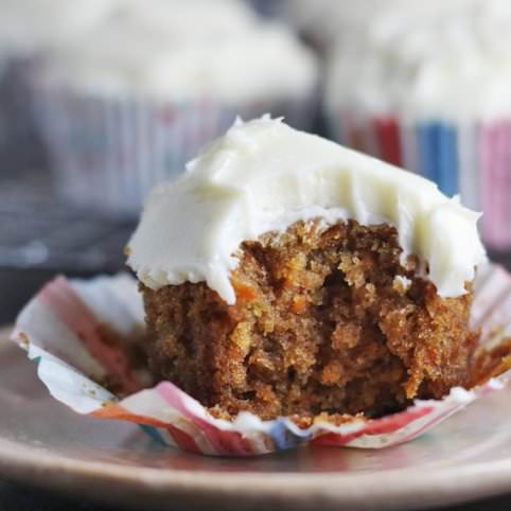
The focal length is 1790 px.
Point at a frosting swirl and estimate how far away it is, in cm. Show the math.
Position in the image: (284, 196)
Opposite edges: (144, 209), (478, 215)
Apparent span = √((478 - 144)² + (215 - 209)²) = 334 px
Real span ≈ 6.0 cm
Distance = focal length · real span / apparent span = 1790 · 6.0 / 334 = 32.2 cm
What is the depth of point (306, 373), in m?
0.336
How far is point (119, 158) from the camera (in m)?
0.591
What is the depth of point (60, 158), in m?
0.614
